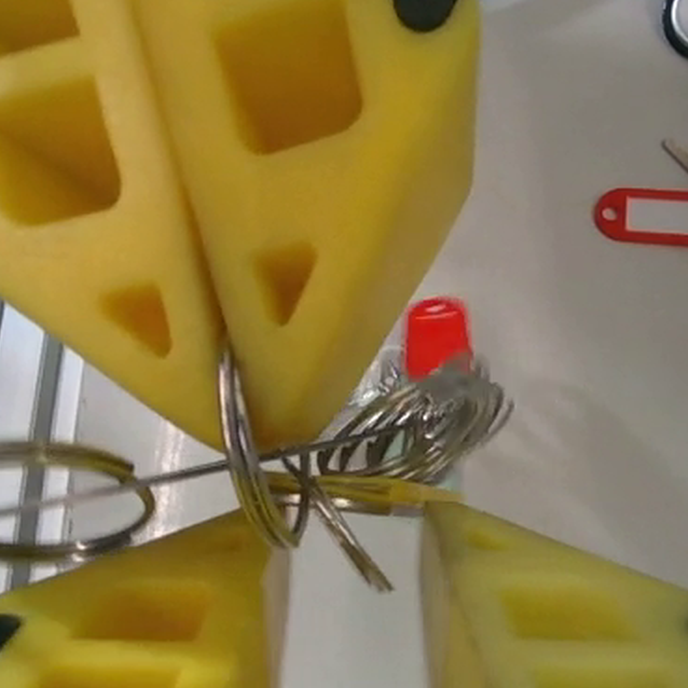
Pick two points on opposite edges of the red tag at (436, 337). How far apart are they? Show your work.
True span ≈ 2.3 cm
Opposite edges: (403, 337), (470, 337)
Apparent span = 470 - 403 = 67 px
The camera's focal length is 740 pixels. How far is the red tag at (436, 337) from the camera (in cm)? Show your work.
Depth = focal length * true span / apparent span = 740 * 2.3 / 67 = 25.4 cm
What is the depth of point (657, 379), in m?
0.260
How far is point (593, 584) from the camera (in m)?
0.070
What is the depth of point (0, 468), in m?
0.277
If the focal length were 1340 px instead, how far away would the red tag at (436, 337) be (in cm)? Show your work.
Depth = focal length * true span / apparent span = 1340 * 2.3 / 67 = 46.0 cm
